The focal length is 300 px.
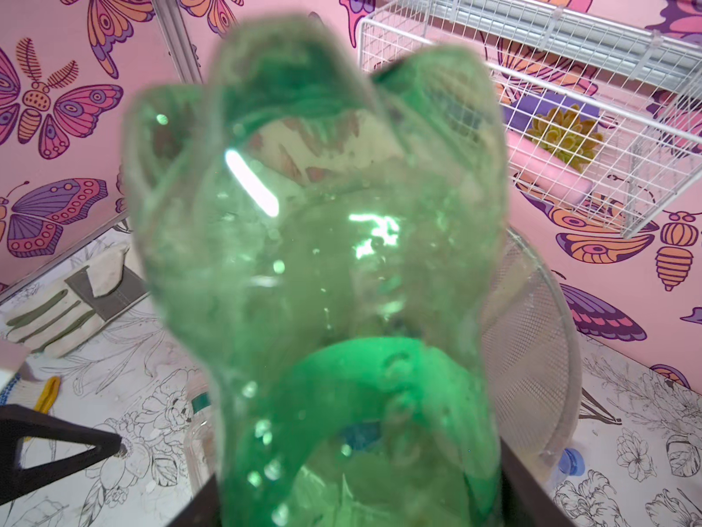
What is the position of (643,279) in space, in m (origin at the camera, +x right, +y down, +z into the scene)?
(0.441, 0.023, 0.419)

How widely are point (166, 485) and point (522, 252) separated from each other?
1.637 feet

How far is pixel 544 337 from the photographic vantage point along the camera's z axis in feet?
0.795

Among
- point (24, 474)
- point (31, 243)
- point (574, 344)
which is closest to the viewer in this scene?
point (574, 344)

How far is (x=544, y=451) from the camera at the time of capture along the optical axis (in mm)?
176

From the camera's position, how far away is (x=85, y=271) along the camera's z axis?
21.63 inches

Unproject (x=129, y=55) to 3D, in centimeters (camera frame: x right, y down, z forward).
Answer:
(-41.5, -36.5, 57.7)

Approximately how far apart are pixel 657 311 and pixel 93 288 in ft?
3.021

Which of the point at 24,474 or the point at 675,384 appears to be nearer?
the point at 24,474

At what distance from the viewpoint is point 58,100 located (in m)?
0.525

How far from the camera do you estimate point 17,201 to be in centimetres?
54.2

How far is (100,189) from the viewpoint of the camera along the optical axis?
0.645 m

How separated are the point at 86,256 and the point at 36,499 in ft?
1.148

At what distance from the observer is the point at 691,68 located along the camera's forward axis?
0.803 feet

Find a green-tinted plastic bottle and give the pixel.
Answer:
(319, 273)

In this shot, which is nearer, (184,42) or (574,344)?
(574,344)

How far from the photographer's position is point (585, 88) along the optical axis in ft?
1.055

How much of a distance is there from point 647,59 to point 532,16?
4.39 inches
